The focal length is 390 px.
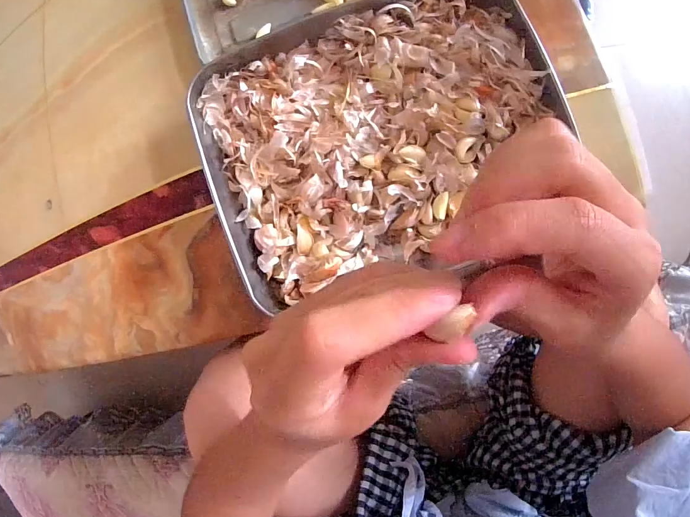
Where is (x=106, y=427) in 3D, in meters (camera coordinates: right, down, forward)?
(-0.470, 0.350, 0.616)

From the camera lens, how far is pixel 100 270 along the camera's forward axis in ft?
1.037

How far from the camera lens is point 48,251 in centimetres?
32.1

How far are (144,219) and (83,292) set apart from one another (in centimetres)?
11.0

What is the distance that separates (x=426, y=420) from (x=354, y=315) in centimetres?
43.7

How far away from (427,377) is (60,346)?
0.485m

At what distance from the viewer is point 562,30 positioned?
251 millimetres

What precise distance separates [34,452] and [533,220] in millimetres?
922

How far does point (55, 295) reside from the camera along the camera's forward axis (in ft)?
1.071

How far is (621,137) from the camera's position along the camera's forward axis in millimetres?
261

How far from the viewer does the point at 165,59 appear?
284 mm

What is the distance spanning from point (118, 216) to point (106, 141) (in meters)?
0.074

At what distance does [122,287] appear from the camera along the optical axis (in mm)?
316

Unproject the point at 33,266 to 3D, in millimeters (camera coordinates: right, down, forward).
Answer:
(-342, 15, 325)

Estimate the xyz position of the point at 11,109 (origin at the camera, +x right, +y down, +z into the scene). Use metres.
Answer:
(-0.396, -0.170, 0.305)

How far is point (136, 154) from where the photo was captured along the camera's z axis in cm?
30.0

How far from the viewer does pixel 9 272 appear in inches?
13.03
